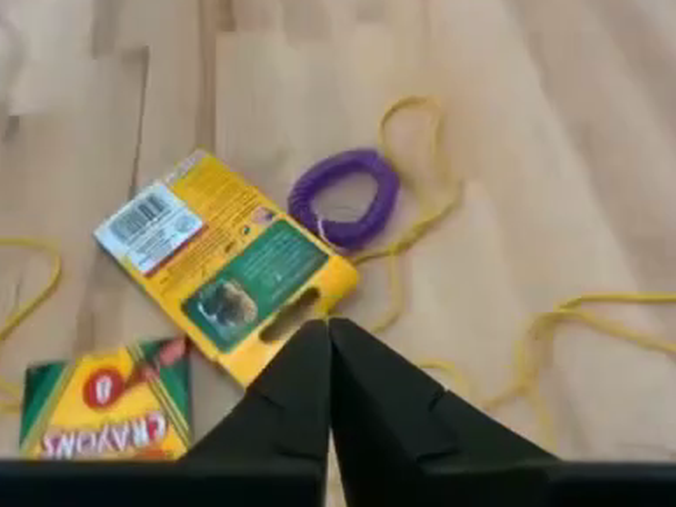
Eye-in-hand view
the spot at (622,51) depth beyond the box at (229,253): 6.3 centimeters.
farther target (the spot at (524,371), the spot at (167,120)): The spot at (167,120).
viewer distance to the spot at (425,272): 25.6 centimeters.
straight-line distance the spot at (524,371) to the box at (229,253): 13.1 centimeters.
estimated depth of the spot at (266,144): 30.1 centimeters.
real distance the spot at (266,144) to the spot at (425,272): 11.1 centimeters.
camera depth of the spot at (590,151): 28.4 centimeters.
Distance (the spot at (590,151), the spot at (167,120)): 22.1 centimeters.
